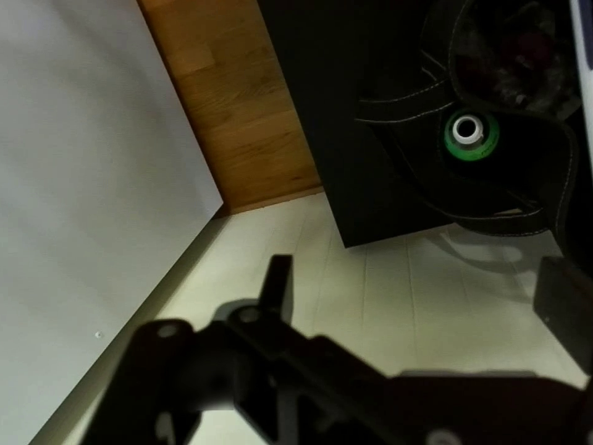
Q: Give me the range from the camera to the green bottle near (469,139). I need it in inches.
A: Depth: 19.4 inches.
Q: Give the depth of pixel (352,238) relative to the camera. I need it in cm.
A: Close to 87.9 centimeters.
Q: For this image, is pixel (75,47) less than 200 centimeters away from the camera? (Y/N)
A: Y
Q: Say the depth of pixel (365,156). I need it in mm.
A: 798 millimeters from the camera.
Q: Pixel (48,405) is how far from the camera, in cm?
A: Depth: 67.9 centimeters.
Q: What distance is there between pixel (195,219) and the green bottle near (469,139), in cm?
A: Straight line: 81.1 centimeters.
